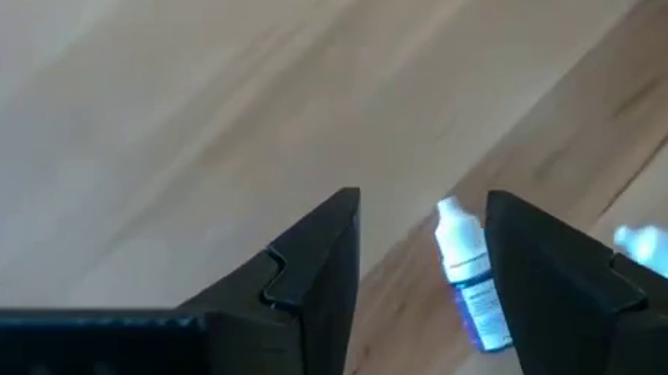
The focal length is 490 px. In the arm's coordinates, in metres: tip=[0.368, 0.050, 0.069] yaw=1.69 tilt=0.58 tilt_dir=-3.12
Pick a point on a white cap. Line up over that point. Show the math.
White cap: pixel (460, 233)
Where the gripper would land: (405, 225)
Offset right in the image ≈ 0.016 m
Offset up in the image ≈ -0.003 m
Image right, in the arm's axes = (cos(yaw), sin(yaw)) = (cos(1.69), sin(1.69)) = (-0.119, 0.993)
Image up, in the arm's axes = (-sin(yaw), cos(yaw)) = (-0.993, -0.119)
Move = offset right × image right + offset up × image up = 0.016 × (-0.119, 0.993) + (-0.003) × (-0.993, -0.119) = (0.001, 0.016) m
New position = tip + move = (0.368, 0.050) + (0.001, 0.016) = (0.369, 0.066) m
Length of the move = √(0.001² + 0.016²) = 0.016 m
Lined up to begin with (within 0.02 m)? 0.016 < 0.02, so yes
